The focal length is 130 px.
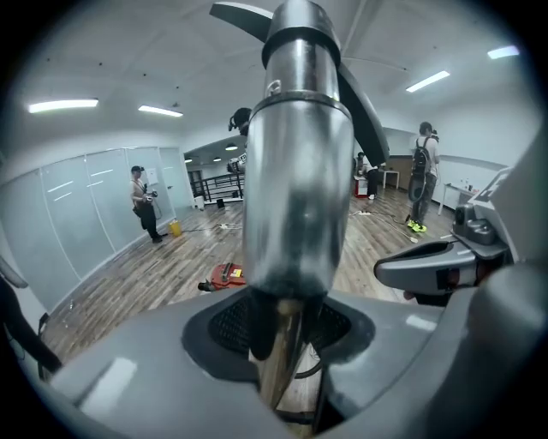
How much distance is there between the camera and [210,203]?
4848 millimetres

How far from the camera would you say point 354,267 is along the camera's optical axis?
120.8 cm

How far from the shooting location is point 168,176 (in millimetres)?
3473

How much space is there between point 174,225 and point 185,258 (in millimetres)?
1336

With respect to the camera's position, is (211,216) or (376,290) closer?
(376,290)

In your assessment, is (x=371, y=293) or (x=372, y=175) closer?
(x=371, y=293)

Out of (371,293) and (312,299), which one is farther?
(371,293)

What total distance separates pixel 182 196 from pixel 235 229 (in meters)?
3.511

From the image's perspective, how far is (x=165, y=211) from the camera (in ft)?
11.157

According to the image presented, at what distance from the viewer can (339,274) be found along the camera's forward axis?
1.155 metres

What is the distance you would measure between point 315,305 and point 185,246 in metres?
2.566

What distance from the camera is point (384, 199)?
307.9 cm

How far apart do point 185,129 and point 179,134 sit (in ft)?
1.155

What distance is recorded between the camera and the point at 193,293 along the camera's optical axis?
1073mm

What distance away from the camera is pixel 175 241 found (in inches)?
87.76

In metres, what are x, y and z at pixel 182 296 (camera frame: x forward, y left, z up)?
(1.032, 0.957, -0.758)

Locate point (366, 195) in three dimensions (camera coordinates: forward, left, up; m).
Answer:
(3.341, -2.644, 0.782)

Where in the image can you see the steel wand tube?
(294, 171)
